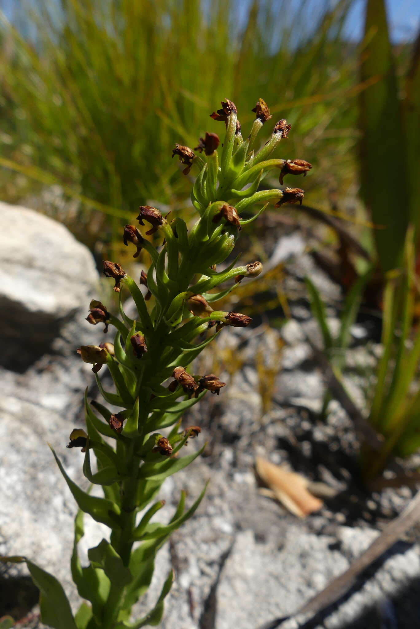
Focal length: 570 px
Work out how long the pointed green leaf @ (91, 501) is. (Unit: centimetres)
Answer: 2.9 cm
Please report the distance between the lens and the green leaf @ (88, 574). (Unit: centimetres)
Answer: 17.3 cm
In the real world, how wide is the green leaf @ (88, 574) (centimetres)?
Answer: 0.9 cm
